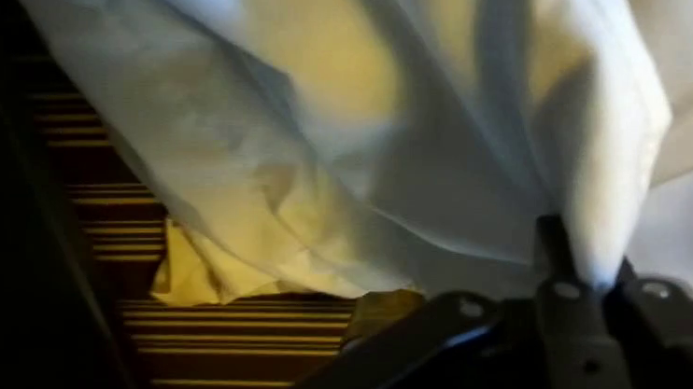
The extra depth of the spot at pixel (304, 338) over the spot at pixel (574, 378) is forty-two centimetres.
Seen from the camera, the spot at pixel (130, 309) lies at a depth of fifty-three centimetres.
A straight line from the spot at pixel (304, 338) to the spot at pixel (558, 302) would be forty-one centimetres long.
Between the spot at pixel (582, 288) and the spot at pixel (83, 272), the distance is twenty centimetres.
